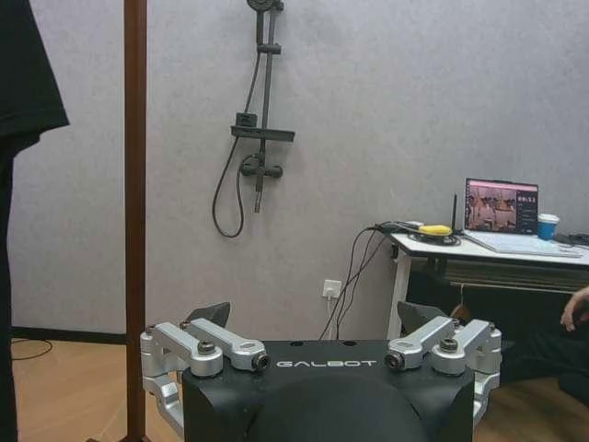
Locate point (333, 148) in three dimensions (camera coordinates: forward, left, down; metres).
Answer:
(1.697, -0.177, -0.358)

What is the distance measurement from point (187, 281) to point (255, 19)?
125.6 centimetres

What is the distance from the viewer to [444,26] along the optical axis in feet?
5.274

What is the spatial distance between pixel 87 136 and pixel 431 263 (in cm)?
163.2

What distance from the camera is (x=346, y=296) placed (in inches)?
71.56

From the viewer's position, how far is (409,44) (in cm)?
162.0

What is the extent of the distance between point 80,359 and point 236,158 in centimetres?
119.8

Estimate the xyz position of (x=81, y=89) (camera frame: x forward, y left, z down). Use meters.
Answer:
(1.652, 0.984, -0.623)

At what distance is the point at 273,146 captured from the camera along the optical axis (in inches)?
66.58

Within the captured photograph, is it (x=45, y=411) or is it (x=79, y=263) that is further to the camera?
(x=79, y=263)

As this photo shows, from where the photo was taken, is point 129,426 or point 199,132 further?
point 199,132

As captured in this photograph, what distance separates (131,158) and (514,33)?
171.8 cm

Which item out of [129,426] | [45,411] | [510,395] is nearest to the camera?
[129,426]

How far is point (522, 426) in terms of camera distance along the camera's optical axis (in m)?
1.453

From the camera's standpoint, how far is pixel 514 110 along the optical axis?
66.04 inches

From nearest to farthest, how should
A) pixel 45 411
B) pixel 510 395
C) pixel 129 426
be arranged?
pixel 129 426 → pixel 45 411 → pixel 510 395

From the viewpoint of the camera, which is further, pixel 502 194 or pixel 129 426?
pixel 502 194

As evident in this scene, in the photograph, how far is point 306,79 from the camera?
1640 millimetres

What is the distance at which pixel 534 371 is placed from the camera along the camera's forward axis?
129.2 cm

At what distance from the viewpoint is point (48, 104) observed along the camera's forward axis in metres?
0.410

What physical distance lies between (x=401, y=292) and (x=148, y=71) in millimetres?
1491

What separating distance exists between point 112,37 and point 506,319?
6.956 ft

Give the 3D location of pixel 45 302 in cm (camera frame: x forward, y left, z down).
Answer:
(183.3, 127.5, 39.3)
